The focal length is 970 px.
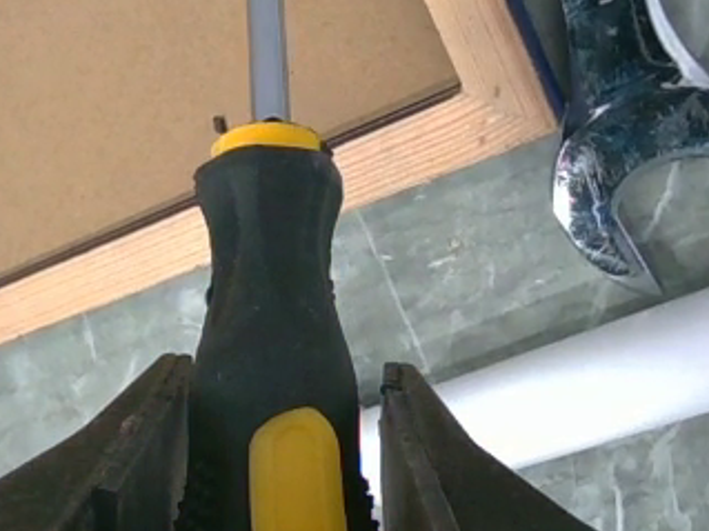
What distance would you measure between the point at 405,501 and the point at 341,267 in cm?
14.3

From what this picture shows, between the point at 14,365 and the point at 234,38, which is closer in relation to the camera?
the point at 234,38

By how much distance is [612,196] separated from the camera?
0.213 m

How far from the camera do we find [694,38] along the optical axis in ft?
0.661

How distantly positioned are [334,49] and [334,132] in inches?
0.75

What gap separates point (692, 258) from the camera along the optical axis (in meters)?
0.216

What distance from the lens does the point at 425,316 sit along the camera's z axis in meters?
0.247

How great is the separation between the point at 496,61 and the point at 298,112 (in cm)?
4.8

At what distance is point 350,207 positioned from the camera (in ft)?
0.747

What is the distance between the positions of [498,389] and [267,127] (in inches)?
4.32

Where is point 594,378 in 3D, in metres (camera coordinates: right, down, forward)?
(0.053, 0.025, 0.215)

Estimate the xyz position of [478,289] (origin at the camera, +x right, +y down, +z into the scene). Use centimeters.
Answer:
(3.1, 0.6, 24.0)

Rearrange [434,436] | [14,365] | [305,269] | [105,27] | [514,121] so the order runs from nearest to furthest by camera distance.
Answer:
[434,436], [305,269], [514,121], [105,27], [14,365]

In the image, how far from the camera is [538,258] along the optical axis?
232mm

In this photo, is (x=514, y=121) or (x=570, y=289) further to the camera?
(x=570, y=289)

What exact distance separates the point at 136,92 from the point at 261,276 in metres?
0.118

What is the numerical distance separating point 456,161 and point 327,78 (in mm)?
34

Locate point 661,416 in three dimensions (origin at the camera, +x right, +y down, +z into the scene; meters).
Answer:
(0.067, 0.033, 0.212)

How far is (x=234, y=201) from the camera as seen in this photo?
132 millimetres

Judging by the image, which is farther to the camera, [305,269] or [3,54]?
[3,54]

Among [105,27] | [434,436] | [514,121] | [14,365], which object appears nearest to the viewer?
[434,436]

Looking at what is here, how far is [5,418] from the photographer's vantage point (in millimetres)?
304

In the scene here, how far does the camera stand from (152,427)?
111 mm
